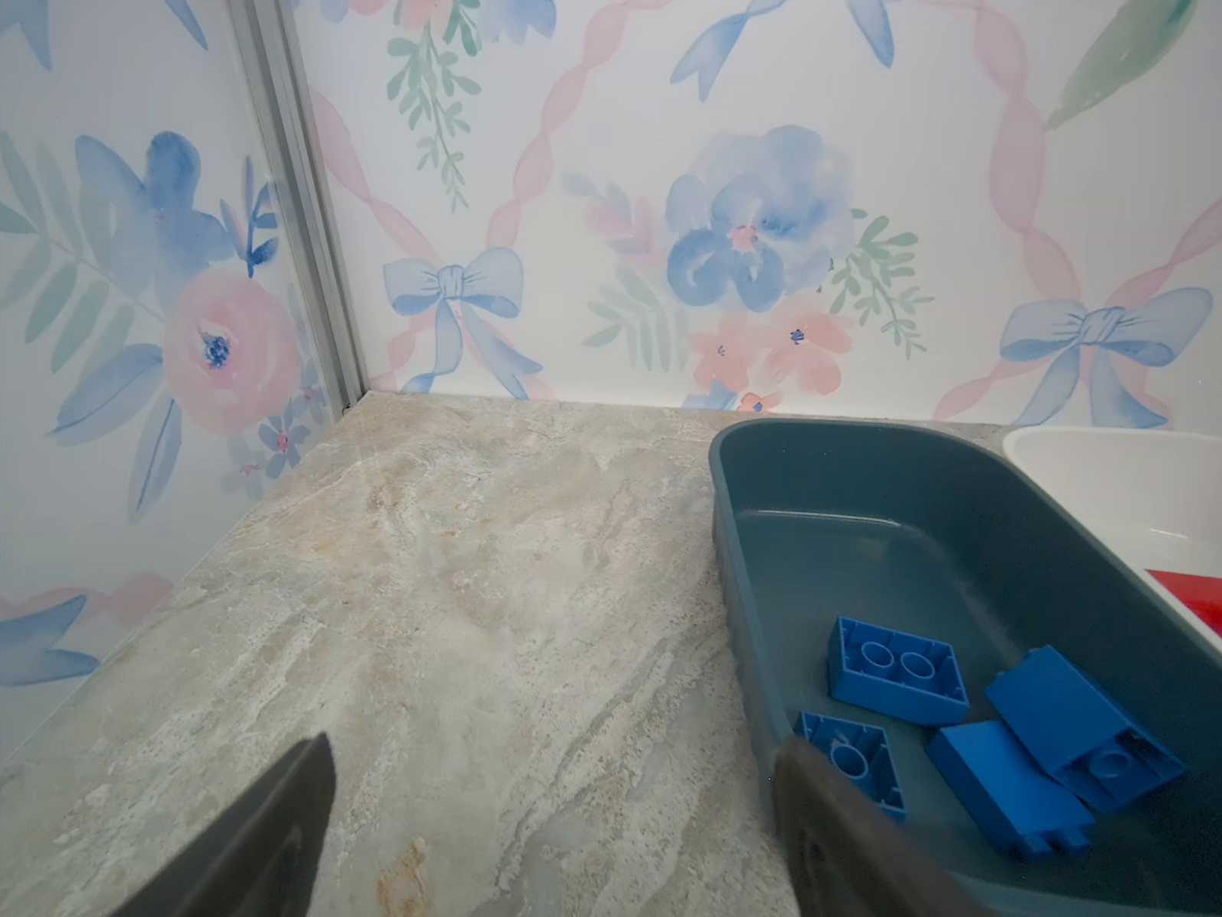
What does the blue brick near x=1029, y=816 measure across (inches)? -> 1.3 inches
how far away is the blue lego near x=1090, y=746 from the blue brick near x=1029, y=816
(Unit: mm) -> 32 millimetres
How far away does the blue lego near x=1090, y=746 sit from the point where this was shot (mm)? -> 187 millimetres
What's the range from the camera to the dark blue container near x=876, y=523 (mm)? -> 335 millimetres
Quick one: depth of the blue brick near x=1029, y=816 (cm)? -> 18.9 centimetres
